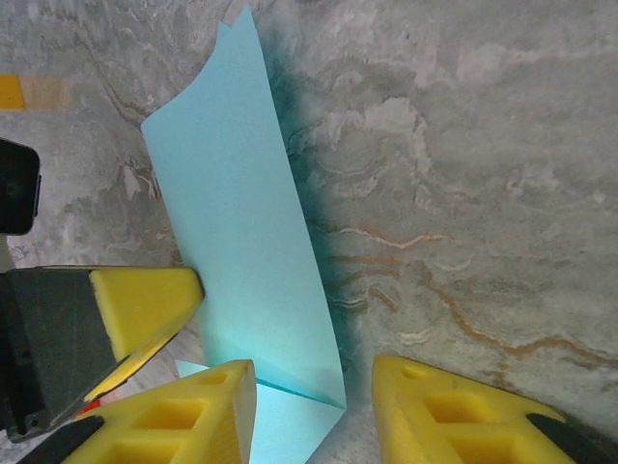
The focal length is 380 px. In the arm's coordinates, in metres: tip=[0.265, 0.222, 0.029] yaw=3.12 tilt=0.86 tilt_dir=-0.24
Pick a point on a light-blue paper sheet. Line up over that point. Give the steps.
Light-blue paper sheet: at (213, 140)
Where the gripper would land: (352, 353)
Offset right in the picture ≈ -0.054 m
Offset up in the picture ≈ 0.056 m
Picture right, in the arm's axes = (cos(yaw), sin(yaw)) = (cos(3.12), sin(3.12)) = (-1.000, 0.022)
Picture up, in the arm's axes = (-sin(yaw), cos(yaw)) = (-0.022, -1.000)
Move = offset right × picture right + offset up × picture up = -0.054 × (-1.000, 0.022) + 0.056 × (-0.022, -1.000) = (0.053, -0.057) m
New position = tip + move = (0.265, 0.222) + (0.053, -0.057) = (0.318, 0.165) m
Distance to move = √(0.053² + (-0.057)²) = 0.078 m
Already lined up (within 0.02 m)? 0.078 ≥ 0.02, so no
